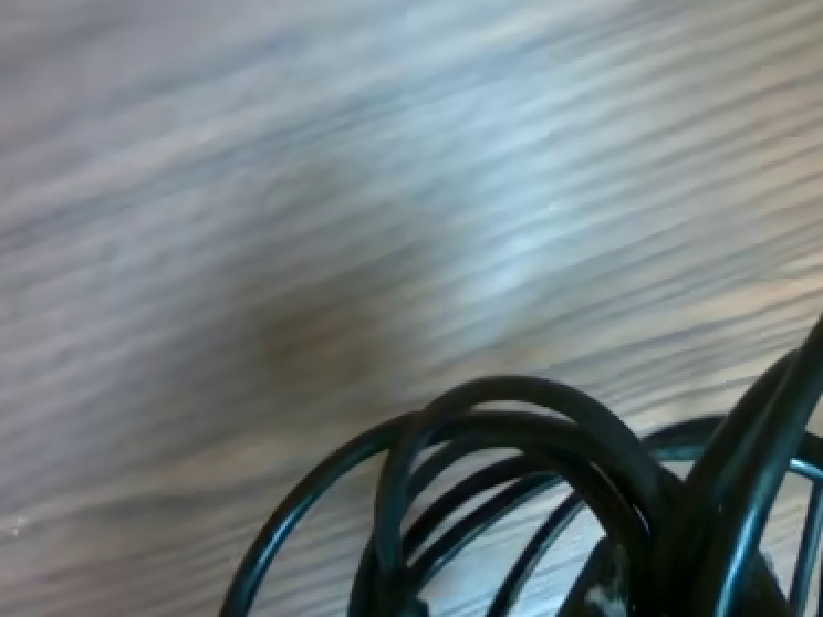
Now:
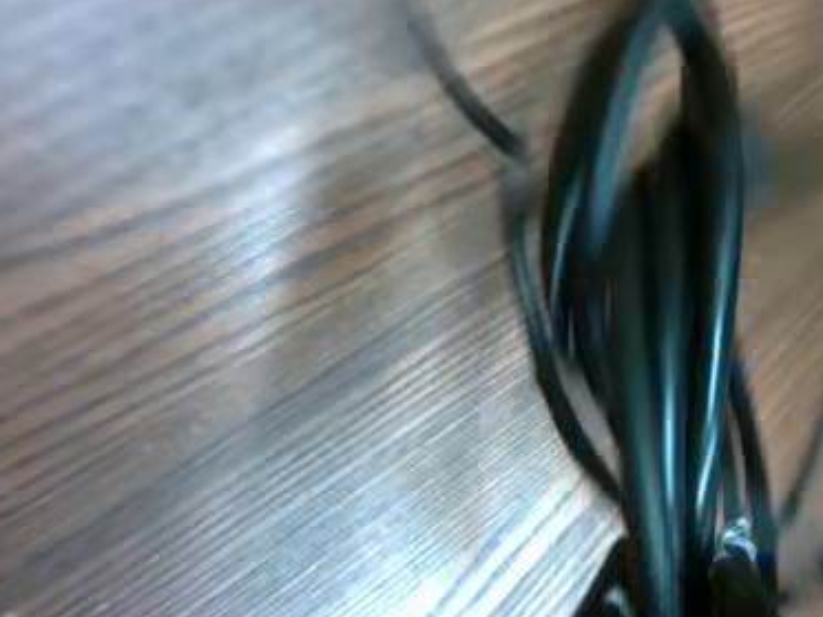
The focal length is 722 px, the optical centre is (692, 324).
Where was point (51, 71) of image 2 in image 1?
[463, 253]
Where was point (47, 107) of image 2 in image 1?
[450, 281]
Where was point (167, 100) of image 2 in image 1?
[536, 287]
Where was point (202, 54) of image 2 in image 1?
[575, 251]
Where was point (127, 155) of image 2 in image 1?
[492, 329]
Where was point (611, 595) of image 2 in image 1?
on the gripper
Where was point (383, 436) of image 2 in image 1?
out of view
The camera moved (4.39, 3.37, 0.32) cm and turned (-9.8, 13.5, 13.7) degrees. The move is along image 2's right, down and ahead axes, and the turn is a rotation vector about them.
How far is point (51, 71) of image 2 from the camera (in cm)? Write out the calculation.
Same point in image 1: (463, 253)
Lens distortion: too large to triangulate
Estimated depth ≈ 19.0 cm
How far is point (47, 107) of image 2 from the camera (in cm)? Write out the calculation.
Same point in image 1: (450, 281)
Lens distortion: too large to triangulate
Estimated depth ≈ 19.0 cm
